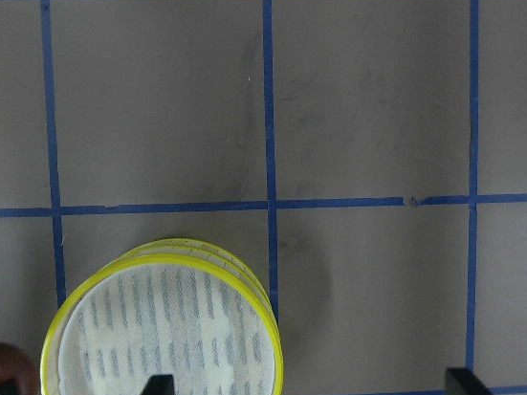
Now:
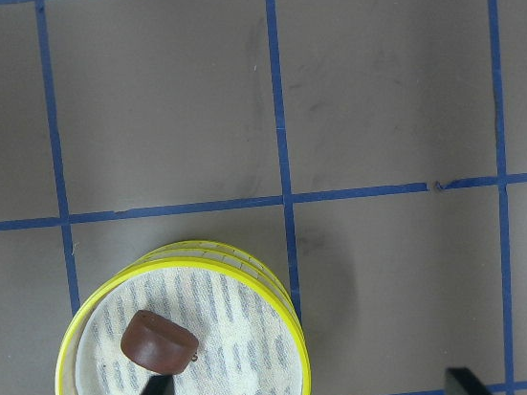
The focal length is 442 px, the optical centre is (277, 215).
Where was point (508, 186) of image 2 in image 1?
[478, 205]
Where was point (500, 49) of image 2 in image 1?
[479, 77]
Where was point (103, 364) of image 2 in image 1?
[86, 353]
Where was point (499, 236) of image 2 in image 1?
[467, 252]
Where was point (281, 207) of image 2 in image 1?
[265, 211]
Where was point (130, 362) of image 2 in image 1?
[112, 352]
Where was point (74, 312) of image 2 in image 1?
[60, 300]
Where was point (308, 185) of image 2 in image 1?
[292, 192]
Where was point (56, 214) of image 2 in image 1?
[48, 205]
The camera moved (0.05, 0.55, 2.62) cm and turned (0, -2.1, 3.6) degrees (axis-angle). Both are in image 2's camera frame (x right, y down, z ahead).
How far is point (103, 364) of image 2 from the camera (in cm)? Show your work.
Match in image 1: (86, 353)
Lens distortion: small
Corrected for the turn = (86, 353) rotated by (0, 2.1, -3.6) degrees = (114, 362)
Shift in x = 114 − 103 = 11 px
Pixels from centre = 114 − 277 = -163 px
Depth = (focal length × move right − pixels from centre × move ahead) ÷ shift = (442 × 0.05 − (-163) × 2.62) ÷ 11 = (22.1 − (-427.06)) ÷ 11 = 449.16 ÷ 11 = 40.8 cm
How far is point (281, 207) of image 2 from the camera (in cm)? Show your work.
Match in image 1: (265, 211)
Lens distortion: small
Corrected for the turn = (265, 211) rotated by (0, 2.1, -3.6) degrees = (281, 211)
Shift in y = 211 − 207 = 4 px, too small to triangulate
Depth ≈ 48.7 cm
